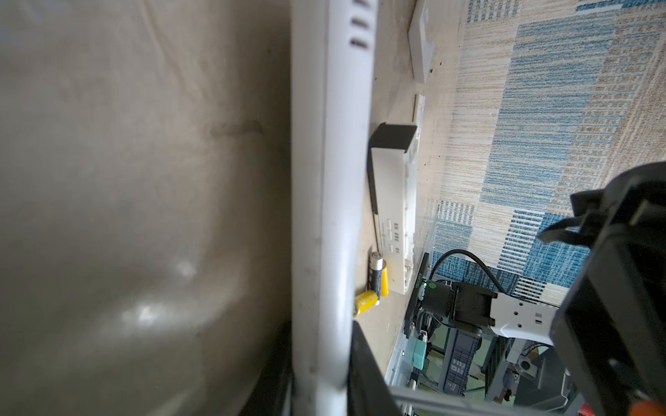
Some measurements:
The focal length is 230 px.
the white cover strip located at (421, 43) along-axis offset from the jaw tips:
0.145 meters.
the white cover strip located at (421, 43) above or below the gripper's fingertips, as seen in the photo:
Above.
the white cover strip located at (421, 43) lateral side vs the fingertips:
Right.
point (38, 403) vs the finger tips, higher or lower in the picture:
Lower.
